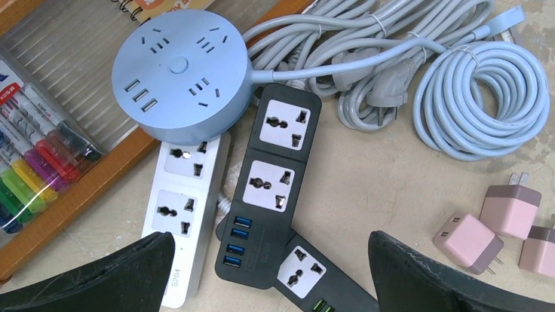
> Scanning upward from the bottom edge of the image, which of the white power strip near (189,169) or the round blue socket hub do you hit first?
the white power strip
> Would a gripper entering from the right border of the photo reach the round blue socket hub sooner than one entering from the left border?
no
